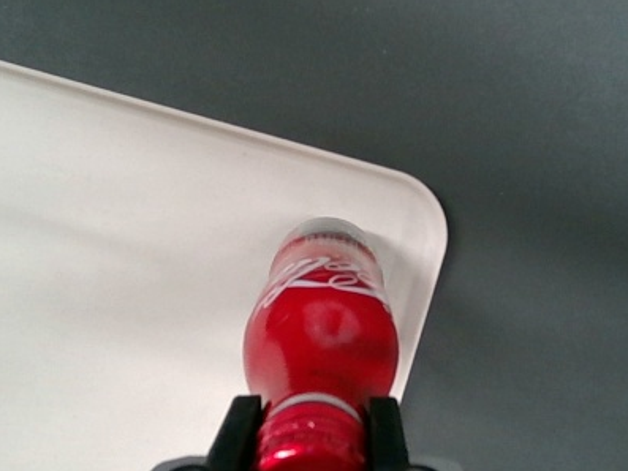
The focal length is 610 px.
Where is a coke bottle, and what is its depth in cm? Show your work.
Location: (320, 345)
Edge pixels: (252, 393), (388, 393)
Size in the image = 388 - 252 = 136 px
Physical size: about 3.9 cm
Distance = focal length * physical size / size in the image = 610 * 3.9 / 136 = 17.5 cm
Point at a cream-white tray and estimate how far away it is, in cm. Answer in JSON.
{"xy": [22, 286], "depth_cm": 33.7}
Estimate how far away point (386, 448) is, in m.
0.122
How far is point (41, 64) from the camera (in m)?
0.329
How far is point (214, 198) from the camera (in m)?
0.332
